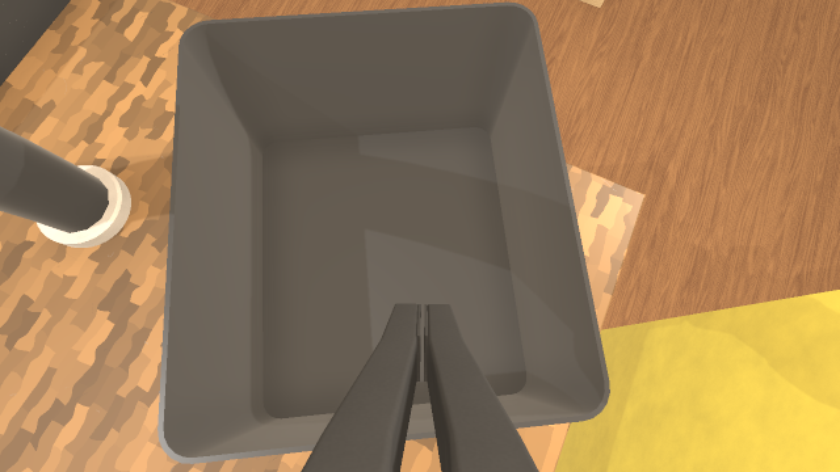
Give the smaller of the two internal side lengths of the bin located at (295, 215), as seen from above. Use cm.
26.5
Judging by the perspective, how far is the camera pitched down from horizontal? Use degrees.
74
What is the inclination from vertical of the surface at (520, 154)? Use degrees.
0
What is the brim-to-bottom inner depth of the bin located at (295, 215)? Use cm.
19.0
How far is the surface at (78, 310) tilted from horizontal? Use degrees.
0
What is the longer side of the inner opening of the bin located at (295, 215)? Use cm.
30.1
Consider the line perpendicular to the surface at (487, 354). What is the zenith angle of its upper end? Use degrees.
0
